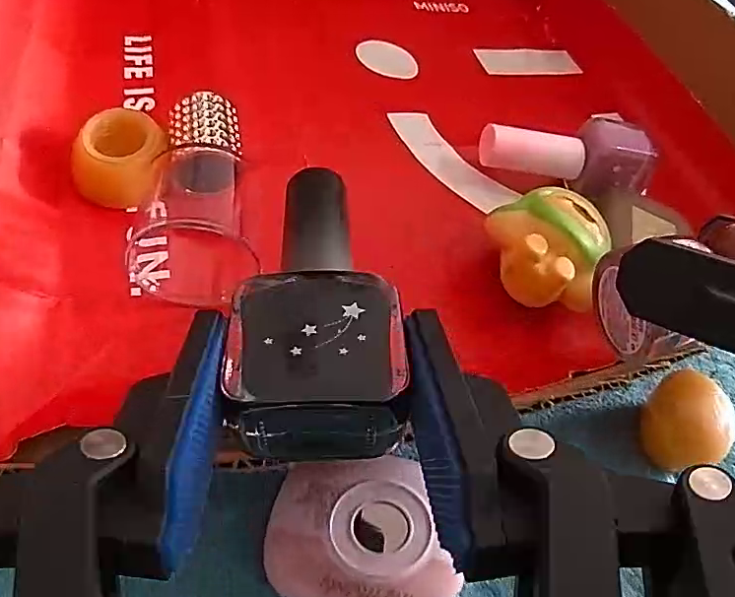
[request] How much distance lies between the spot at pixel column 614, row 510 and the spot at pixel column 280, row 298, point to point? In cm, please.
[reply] distance from the spot at pixel column 614, row 510 to the spot at pixel column 280, row 298 is roughly 7 centimetres
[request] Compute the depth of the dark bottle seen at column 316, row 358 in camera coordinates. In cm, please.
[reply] The camera is separated from the dark bottle seen at column 316, row 358 by 11 centimetres.
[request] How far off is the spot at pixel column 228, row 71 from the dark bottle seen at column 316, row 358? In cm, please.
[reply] The vector from the dark bottle seen at column 316, row 358 to the spot at pixel column 228, row 71 has a length of 18 centimetres.
